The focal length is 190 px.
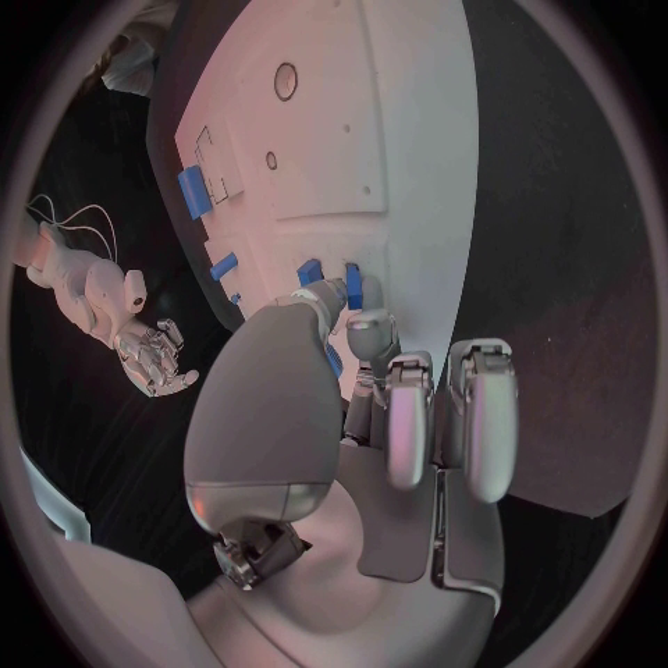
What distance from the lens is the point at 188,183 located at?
16.6 centimetres

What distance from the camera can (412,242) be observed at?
11.1cm

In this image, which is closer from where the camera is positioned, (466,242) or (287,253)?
(466,242)

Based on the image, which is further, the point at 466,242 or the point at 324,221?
the point at 324,221

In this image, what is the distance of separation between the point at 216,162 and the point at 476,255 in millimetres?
228

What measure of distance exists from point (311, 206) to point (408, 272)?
0.08 metres

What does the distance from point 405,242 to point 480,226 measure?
4.8 cm

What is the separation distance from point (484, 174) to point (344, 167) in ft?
0.26

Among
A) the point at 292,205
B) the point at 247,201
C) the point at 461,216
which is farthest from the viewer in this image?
the point at 247,201

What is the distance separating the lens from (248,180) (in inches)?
5.99

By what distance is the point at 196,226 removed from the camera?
0.27 meters

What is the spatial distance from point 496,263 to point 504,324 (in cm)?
4.2

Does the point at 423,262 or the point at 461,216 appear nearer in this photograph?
the point at 461,216

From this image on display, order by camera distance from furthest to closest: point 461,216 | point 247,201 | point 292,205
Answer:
point 247,201 > point 292,205 > point 461,216

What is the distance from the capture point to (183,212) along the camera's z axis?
0.911 ft

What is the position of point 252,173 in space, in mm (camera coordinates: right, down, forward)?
(-79, -122, 145)

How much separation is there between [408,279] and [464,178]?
66 millimetres

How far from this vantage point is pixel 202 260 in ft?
1.16

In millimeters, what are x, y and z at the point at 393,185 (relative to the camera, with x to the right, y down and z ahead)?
(33, -71, 97)

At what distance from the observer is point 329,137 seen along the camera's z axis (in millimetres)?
92

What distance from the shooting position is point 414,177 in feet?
0.29

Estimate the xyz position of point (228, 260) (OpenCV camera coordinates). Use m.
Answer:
(-0.139, -0.077, 0.216)

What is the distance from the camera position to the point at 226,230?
22.1 centimetres
